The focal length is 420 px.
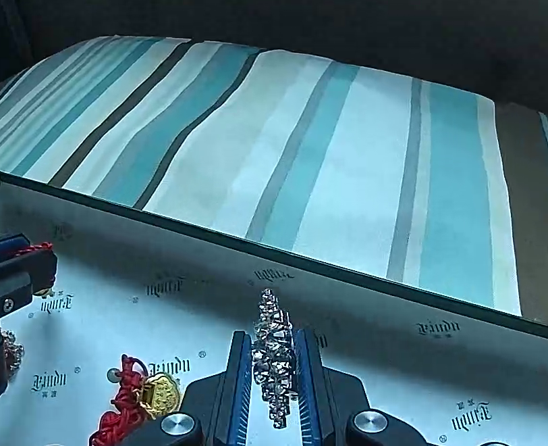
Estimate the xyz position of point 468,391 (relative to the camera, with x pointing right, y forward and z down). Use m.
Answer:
(0.082, 0.150, 0.070)

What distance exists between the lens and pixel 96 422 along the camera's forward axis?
0.484 feet

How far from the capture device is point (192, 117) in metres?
0.300

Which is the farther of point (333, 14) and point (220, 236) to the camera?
point (333, 14)

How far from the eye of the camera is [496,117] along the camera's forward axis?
0.304 metres

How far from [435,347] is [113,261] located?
0.159 meters

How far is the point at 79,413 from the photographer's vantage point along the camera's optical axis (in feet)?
0.492

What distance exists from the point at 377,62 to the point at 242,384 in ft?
1.877

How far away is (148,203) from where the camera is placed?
23.8cm

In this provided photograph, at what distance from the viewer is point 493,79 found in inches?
20.31

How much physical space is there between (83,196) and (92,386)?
90 millimetres

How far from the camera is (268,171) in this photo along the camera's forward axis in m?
0.244

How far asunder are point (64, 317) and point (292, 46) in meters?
0.537

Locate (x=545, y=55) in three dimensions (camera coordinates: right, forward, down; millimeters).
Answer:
(378, 453, -240)

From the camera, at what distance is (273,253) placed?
0.162 meters

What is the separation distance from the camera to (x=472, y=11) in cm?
45.6

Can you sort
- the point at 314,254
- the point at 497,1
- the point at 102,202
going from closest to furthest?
1. the point at 102,202
2. the point at 314,254
3. the point at 497,1

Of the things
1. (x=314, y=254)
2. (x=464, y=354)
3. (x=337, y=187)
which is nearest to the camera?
(x=464, y=354)

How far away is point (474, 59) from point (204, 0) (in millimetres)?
413

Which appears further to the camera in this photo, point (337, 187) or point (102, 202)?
point (337, 187)

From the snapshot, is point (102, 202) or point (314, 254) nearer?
point (102, 202)

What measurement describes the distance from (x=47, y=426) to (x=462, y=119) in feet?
1.104

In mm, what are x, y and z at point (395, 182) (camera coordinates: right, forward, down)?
(71, 236, -24)
